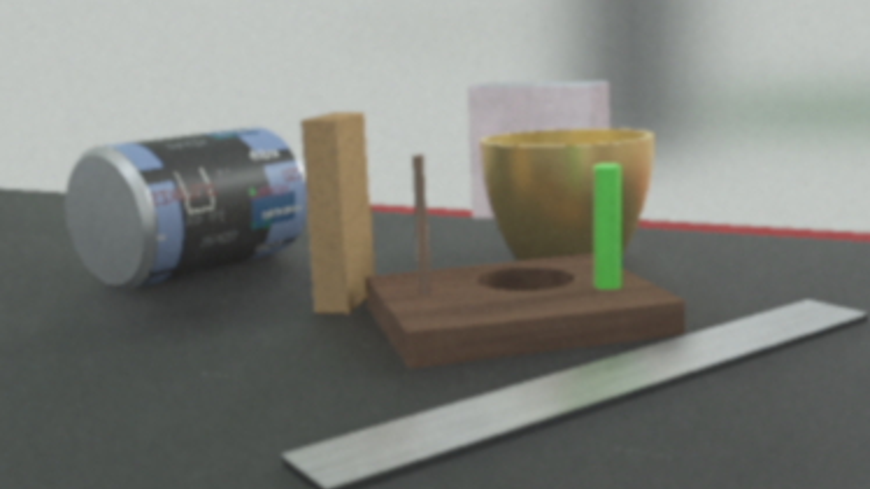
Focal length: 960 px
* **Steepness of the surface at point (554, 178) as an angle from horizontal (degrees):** 85
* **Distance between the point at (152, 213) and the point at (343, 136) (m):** 0.11
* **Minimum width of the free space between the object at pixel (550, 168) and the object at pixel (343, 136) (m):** 0.07
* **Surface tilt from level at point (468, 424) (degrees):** 0
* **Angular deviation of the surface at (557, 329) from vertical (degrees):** 0
